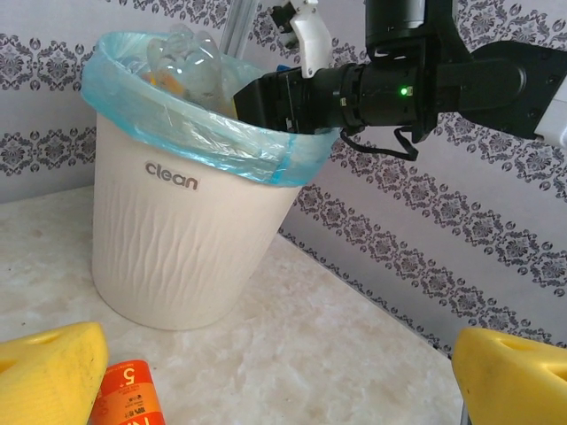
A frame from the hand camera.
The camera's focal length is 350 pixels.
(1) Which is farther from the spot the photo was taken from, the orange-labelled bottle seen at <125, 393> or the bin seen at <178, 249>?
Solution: bin
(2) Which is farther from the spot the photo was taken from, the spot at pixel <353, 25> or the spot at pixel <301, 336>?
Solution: spot at pixel <353, 25>
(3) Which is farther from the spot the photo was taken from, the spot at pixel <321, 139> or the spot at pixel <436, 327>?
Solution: spot at pixel <436, 327>
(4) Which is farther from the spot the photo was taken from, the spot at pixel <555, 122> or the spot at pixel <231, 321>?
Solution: spot at pixel <231, 321>
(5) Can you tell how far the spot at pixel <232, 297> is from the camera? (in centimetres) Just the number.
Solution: 47.2
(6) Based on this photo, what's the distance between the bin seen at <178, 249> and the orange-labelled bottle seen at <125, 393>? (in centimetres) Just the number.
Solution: 13.9
